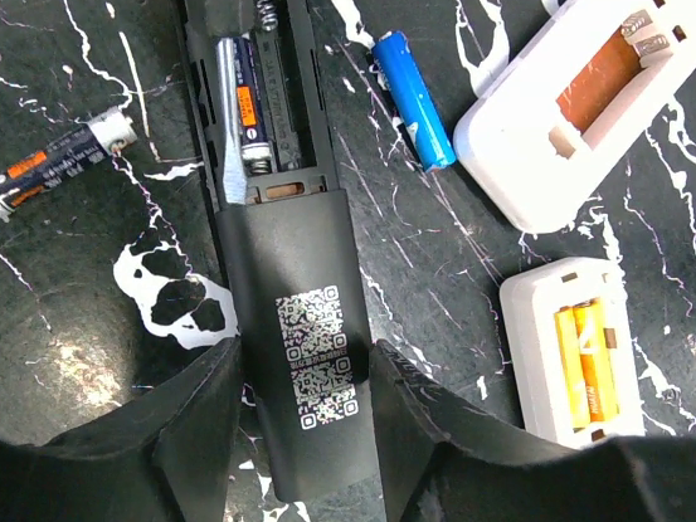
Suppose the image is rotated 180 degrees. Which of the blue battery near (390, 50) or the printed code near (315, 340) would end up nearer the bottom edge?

the blue battery

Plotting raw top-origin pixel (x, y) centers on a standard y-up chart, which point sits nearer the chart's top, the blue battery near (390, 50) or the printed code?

the printed code

